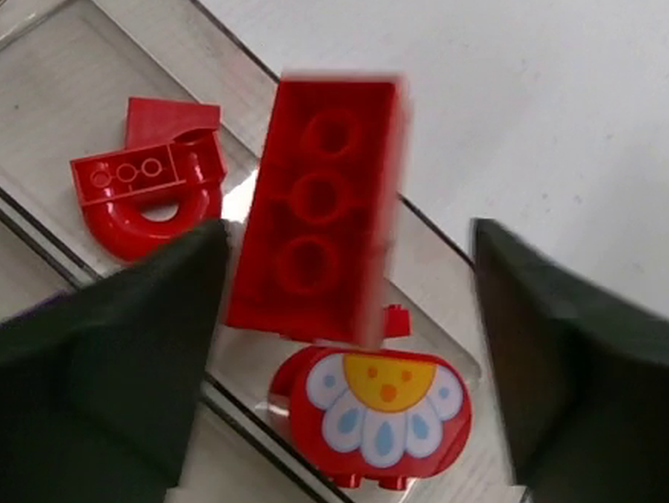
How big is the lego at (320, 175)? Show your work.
Real span ≈ 6.0 cm
Endpoints: (304, 341), (331, 77)
Apparent span = sqrt((331 - 304)^2 + (341 - 77)^2) = 265 px
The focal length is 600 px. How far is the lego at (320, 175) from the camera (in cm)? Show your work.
Distance from the camera = focal length * real span / apparent span = 600 * 6.0 / 265 = 13.6 cm
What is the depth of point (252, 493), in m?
0.199
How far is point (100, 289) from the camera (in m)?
0.098
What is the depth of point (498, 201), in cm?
27.0
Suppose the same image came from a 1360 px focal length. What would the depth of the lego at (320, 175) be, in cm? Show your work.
Distance from the camera = focal length * real span / apparent span = 1360 * 6.0 / 265 = 30.8 cm
